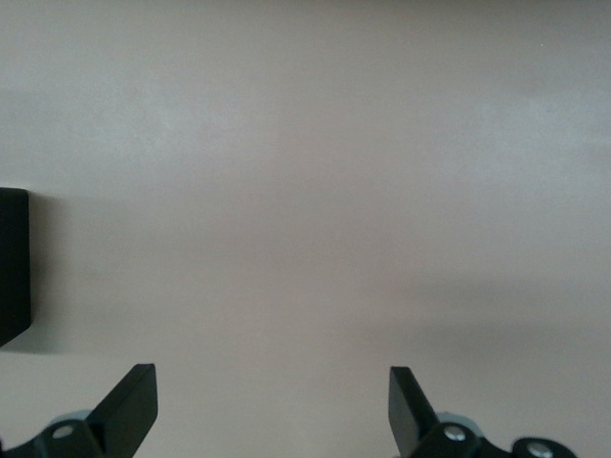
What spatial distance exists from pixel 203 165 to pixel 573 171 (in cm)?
54.4

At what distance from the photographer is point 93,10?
22.14 inches

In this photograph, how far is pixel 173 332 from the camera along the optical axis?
611 millimetres

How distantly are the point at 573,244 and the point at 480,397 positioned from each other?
0.27m

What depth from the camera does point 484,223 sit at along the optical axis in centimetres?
58.7

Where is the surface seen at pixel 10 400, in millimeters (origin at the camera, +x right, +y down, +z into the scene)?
(-474, 276, 627)

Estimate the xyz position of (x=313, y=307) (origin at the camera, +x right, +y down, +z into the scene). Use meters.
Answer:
(0.012, 0.119, 0.604)

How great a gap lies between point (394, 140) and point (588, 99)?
28.3cm

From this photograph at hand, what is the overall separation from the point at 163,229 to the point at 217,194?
99 millimetres

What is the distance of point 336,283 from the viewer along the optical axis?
60.0cm

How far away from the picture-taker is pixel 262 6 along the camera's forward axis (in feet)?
1.83

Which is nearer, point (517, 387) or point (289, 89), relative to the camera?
point (289, 89)

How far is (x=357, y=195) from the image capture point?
0.58 meters

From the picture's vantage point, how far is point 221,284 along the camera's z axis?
23.70 inches

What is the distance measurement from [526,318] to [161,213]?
22.72 inches

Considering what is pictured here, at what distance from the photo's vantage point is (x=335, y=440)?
626 mm

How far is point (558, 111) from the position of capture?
1.866ft

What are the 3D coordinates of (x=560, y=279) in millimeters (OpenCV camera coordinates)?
(385, 76, 594)

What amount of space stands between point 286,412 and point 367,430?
13.4 centimetres
